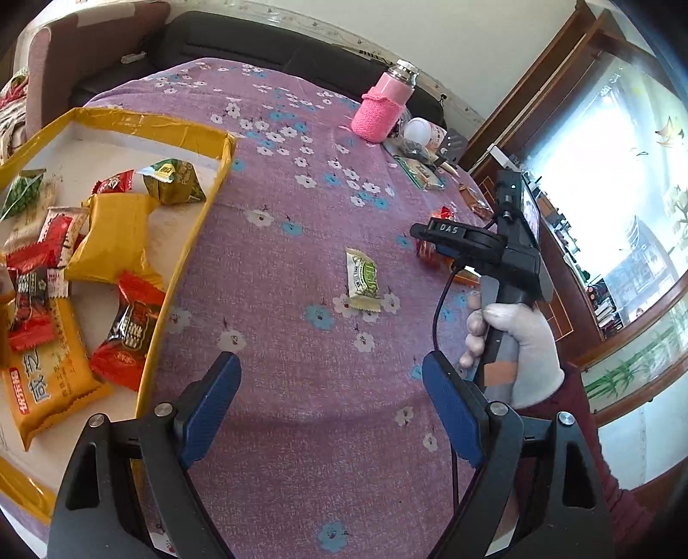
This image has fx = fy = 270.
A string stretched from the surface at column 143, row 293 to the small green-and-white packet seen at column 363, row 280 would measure 18 centimeters.
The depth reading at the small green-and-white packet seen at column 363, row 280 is 24 centimeters.
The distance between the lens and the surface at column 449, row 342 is 26 centimeters.
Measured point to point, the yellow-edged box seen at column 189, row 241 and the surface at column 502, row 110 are 186 centimeters apart.
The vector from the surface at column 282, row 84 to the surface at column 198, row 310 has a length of 58 centimeters.
